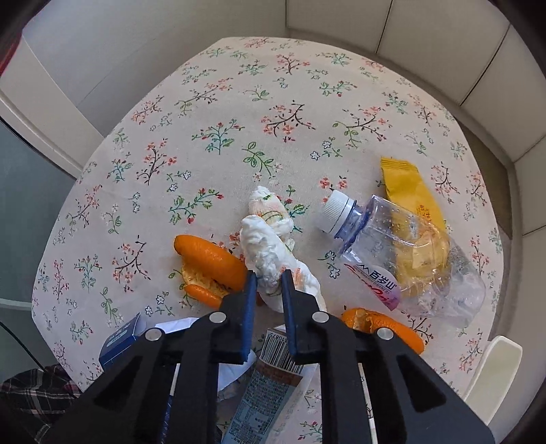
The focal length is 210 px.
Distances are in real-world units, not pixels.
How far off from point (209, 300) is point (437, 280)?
0.190m

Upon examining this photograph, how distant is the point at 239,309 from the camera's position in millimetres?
87

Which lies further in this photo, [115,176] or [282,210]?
[115,176]

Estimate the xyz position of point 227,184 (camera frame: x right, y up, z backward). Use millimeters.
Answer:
(-39, 38, -192)

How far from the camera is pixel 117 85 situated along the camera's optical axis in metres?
0.279

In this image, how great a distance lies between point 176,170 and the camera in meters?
0.200

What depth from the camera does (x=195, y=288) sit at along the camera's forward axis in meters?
0.147

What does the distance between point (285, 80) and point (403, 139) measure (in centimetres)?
16.2

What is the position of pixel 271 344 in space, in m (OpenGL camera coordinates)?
(0.002, -0.068, -0.108)

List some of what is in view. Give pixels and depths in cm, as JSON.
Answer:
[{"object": "crumpled tissue", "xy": [270, 246], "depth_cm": 12.9}, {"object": "desk", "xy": [239, 113], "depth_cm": 21.3}, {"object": "bottle", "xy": [403, 260], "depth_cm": 14.7}]

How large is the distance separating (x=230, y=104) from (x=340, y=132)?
0.131 meters

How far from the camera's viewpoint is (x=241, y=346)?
0.220 feet

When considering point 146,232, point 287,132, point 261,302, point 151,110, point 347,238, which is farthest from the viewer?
point 151,110

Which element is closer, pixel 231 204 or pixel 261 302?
pixel 261 302

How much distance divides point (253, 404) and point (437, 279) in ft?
0.564

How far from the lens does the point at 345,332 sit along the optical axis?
0.068 metres

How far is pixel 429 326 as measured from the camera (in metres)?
0.145

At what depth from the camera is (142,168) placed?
20.3cm
